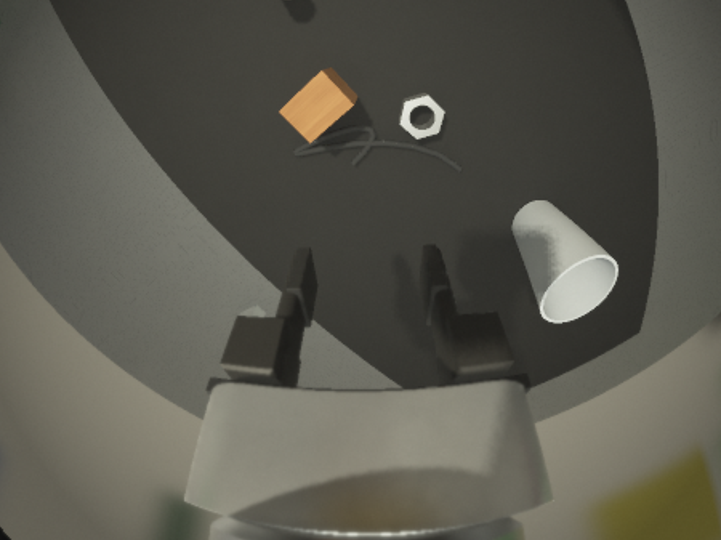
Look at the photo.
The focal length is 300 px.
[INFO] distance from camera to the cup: 20.4 cm.
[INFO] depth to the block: 19.1 cm.
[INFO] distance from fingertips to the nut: 14.8 cm.
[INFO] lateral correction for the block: Left.
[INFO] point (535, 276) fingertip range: 16.9 cm.
